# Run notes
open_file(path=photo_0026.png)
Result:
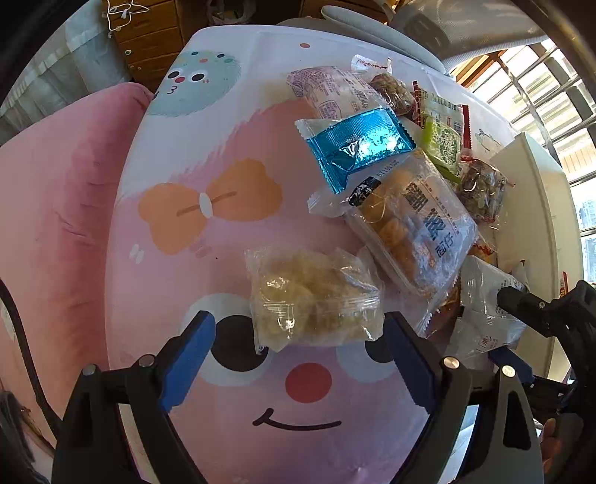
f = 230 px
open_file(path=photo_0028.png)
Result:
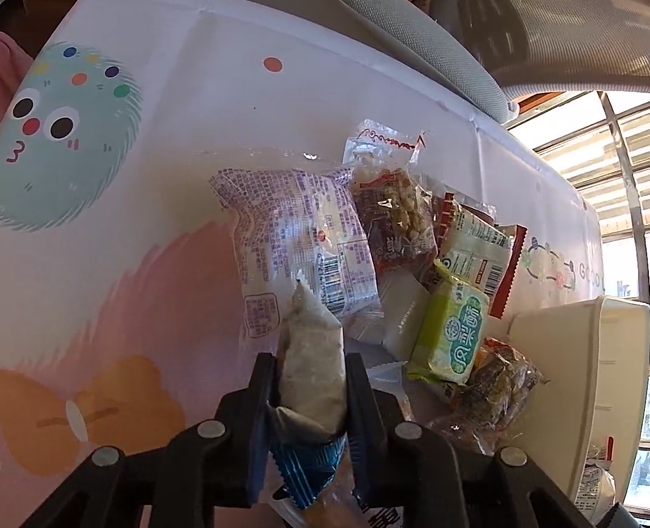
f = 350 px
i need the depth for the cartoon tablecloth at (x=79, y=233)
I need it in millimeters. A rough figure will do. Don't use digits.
one hundred thirty-nine millimetres
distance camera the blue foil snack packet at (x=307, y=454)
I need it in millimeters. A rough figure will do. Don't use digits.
ninety-five millimetres
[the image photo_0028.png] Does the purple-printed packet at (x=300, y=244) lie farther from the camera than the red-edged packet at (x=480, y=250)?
no
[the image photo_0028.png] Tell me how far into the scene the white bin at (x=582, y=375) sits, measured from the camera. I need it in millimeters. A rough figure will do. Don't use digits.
one hundred eighty-two millimetres
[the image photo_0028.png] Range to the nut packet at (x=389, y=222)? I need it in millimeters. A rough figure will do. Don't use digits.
one hundred eighty-nine millimetres
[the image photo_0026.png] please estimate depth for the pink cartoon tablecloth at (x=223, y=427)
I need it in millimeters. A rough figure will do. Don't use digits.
one hundred thirty-four millimetres
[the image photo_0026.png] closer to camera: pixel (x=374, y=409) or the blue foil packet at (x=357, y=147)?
the blue foil packet at (x=357, y=147)
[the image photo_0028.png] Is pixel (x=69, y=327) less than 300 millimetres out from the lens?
yes
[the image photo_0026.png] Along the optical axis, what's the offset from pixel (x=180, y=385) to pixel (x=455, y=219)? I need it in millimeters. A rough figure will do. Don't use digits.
sixty-seven millimetres
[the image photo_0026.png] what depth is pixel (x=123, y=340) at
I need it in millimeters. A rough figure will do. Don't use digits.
one hundred thirty-three millimetres
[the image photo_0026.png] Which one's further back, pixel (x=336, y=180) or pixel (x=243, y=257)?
pixel (x=243, y=257)
